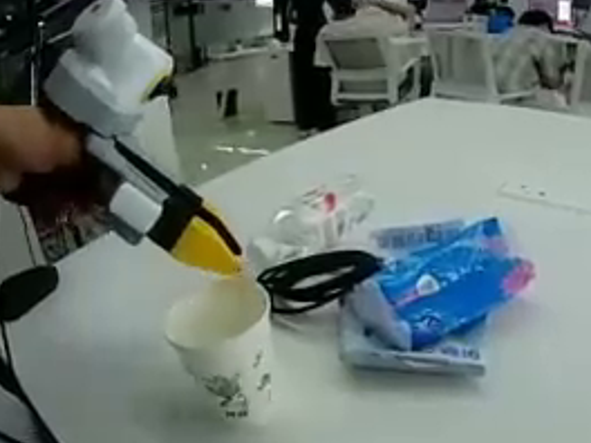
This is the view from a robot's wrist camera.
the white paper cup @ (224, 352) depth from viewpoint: 0.27 metres
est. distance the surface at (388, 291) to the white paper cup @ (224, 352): 0.13 metres
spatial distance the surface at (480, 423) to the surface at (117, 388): 0.29 metres
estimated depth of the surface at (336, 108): 3.36 metres
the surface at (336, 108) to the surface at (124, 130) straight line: 3.17 metres
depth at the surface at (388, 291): 0.34 metres
